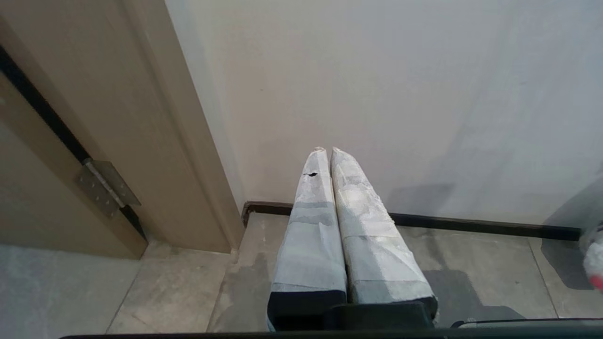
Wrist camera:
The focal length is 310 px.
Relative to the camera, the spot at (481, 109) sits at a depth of 23.9 in.
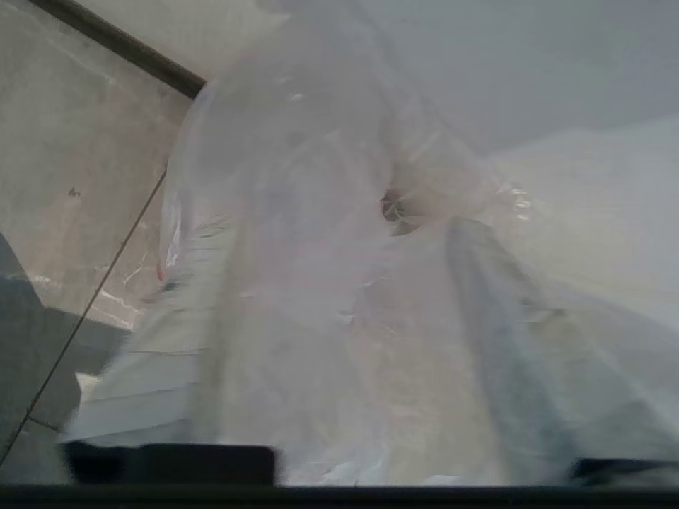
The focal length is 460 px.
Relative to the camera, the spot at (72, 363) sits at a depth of 17.7 in.
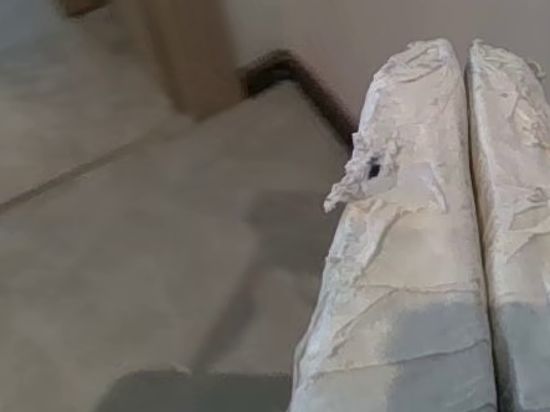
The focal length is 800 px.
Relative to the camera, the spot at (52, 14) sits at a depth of 46.7 in.
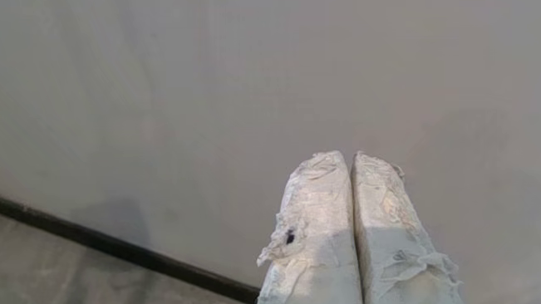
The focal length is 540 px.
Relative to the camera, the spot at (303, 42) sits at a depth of 19.1 in.
